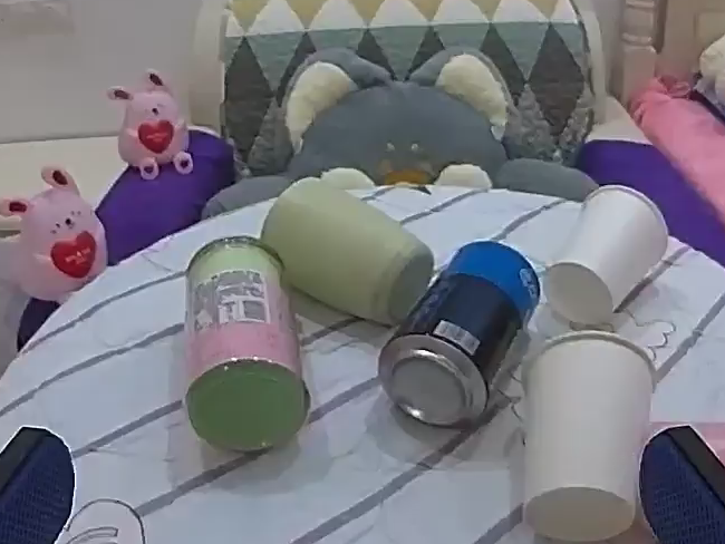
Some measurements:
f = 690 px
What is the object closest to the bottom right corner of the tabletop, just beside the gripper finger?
It is a white cup turned upside down or tipped over, with its base toward the camera.
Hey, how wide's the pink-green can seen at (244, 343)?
Around 6.2 centimetres
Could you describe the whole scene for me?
Several cups and cylindrical containers lie on a round table covered with a white, grey-striped cloth. Behind it, a big grey plush animal rests against a diamond-patterned backing, and two pink toy figures holding red hearts are on the left. Two dark gripper fingers poke in at the lower corners.
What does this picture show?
It shows a robot gripper's view of a striped tabletop with cups and cans lying on it, with plush and toy animals around the far side.
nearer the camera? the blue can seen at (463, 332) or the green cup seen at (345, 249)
The blue can
